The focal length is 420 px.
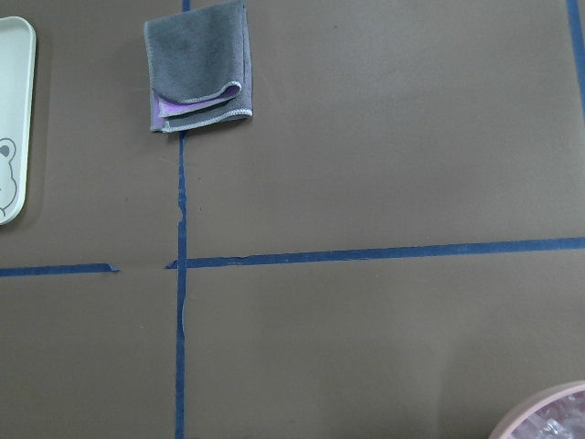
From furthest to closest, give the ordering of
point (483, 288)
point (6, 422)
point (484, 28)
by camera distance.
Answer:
1. point (6, 422)
2. point (484, 28)
3. point (483, 288)

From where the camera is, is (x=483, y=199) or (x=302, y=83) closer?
(x=483, y=199)

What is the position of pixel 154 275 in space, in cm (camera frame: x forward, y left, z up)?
(45.4, 15.0, -6.2)

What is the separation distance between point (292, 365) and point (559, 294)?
0.25 m

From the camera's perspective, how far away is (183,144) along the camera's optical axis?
1.542 feet

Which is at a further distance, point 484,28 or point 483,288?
point 484,28

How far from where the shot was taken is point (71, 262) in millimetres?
478

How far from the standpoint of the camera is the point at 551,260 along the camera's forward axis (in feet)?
1.23

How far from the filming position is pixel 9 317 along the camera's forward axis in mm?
485

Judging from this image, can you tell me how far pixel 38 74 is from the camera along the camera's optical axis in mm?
527

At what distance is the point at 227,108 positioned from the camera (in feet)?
1.48

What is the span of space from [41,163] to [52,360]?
9.06 inches

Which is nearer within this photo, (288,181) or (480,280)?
(480,280)

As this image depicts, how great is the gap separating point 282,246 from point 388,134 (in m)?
0.15

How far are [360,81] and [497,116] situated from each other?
138 mm

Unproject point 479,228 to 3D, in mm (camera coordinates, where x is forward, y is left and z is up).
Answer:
(393, -173, -9)

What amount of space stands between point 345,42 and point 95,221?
0.34 metres

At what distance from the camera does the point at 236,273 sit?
1.428 ft

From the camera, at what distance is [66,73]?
1.700 ft

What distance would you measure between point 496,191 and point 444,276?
0.09 m

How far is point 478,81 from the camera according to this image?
0.41m

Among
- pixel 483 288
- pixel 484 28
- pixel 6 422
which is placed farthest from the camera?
pixel 6 422

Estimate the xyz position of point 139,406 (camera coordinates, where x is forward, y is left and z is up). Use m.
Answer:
(0.436, 0.159, -0.195)
